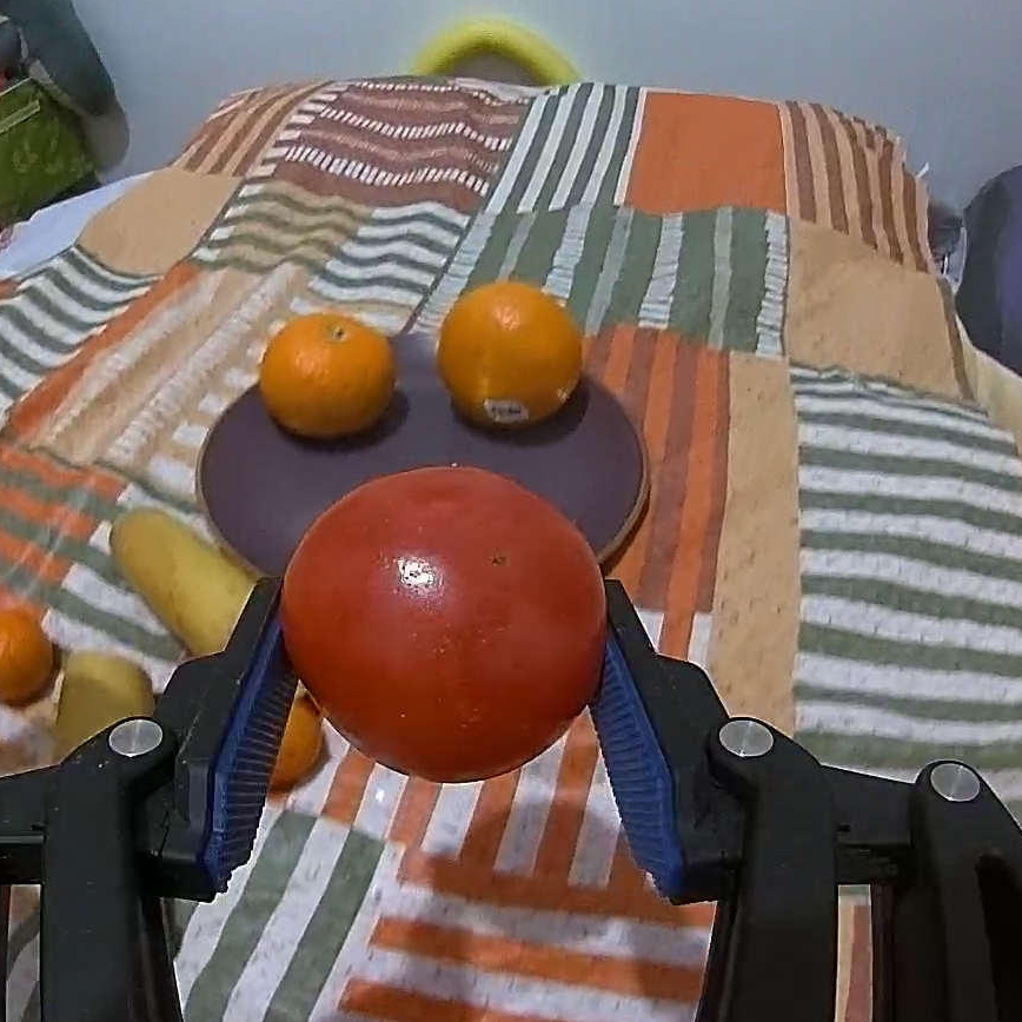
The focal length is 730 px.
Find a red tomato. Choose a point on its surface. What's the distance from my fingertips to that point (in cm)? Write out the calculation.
Where the fingertips would meet: at (438, 625), depth ≈ 12.9 cm
Red tomato: at (444, 602), depth ≈ 8.8 cm
Ahead = object depth - fingertip depth = 8.8 - 12.9 = -4.1 cm
Right of the fingertips ≈ 0.0 cm
Down from the fingertips ≈ -1.5 cm
Distance = √(ahead² + right² + down²) = √((-4.1)² + 0.0² + (-1.5)²) = 4.4 cm
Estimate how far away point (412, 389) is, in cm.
36.6
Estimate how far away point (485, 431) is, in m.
0.340
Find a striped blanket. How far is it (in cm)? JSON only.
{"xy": [438, 980], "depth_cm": 16.7}
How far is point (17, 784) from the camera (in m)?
0.068
